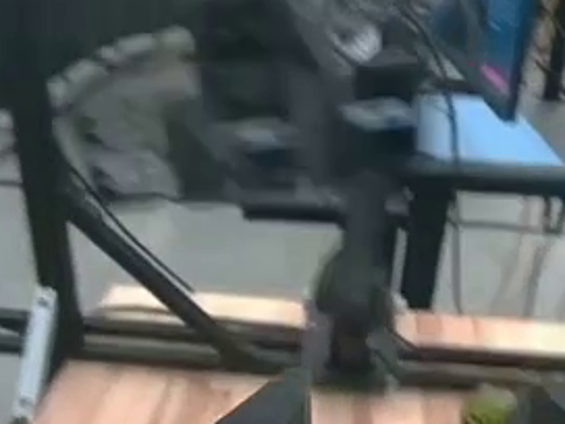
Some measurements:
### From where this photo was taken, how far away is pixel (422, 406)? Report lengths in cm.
81.2 cm.

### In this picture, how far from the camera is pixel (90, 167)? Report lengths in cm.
38.3 cm.

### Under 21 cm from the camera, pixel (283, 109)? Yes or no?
No.

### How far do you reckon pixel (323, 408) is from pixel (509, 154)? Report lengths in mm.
654 mm.

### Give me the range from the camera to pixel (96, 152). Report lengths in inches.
15.1 in.

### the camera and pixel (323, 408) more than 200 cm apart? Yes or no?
No.

